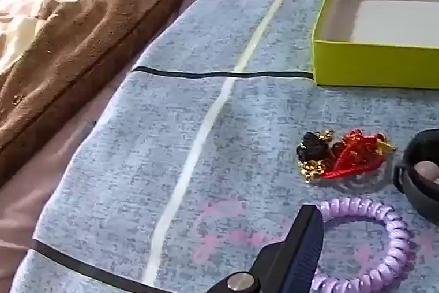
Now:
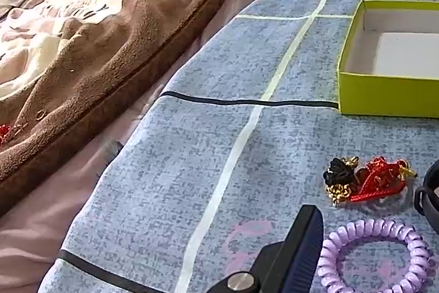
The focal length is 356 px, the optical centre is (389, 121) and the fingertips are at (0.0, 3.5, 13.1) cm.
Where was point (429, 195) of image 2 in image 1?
[409, 171]
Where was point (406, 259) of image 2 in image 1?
[385, 241]
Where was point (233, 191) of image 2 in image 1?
[203, 170]
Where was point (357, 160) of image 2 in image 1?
[332, 134]
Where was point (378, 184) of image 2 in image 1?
[355, 160]
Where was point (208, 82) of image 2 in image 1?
[180, 56]
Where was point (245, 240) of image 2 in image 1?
[214, 222]
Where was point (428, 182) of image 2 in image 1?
[408, 158]
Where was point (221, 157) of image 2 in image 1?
[191, 133]
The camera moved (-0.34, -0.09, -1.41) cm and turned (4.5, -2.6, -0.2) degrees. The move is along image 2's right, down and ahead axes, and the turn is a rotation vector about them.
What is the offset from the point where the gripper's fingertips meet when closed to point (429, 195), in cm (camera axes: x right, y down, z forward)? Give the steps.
Match in image 1: (409, 171)
Lens distortion: small
With the camera's turn undone = (409, 171) rotated by (-4.5, 2.6, 0.2) degrees = (425, 200)
Disparity in y = 200 - 195 = 5 px, too small to triangulate
Depth ≈ 17.5 cm
Right of the camera = (x - centre x) × depth / focal length = (429 - 389) × 17.5 / 356 = 2.0 cm
Down from the camera = (y - centre y) × depth / focal length = (195 - 121) × 17.5 / 356 = 3.6 cm
From the fingertips = (right, down, depth) - fingertips = (2.0, 3.6, 17.5) - (0.0, 3.5, 13.1) = (2.0, 0.1, 4.4) cm
Would the fingertips close on that exact spot? no
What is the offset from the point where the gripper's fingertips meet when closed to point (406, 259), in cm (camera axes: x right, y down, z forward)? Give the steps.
Match in image 1: (385, 241)
Lens distortion: too large to triangulate
Depth ≈ 16.4 cm
Right of the camera ≈ 0.8 cm
Down from the camera ≈ 6.7 cm
From the fingertips = (right, down, depth) - fingertips = (0.8, 6.7, 16.4) - (0.0, 3.5, 13.1) = (0.8, 3.2, 3.3) cm
Would the fingertips close on that exact spot? no
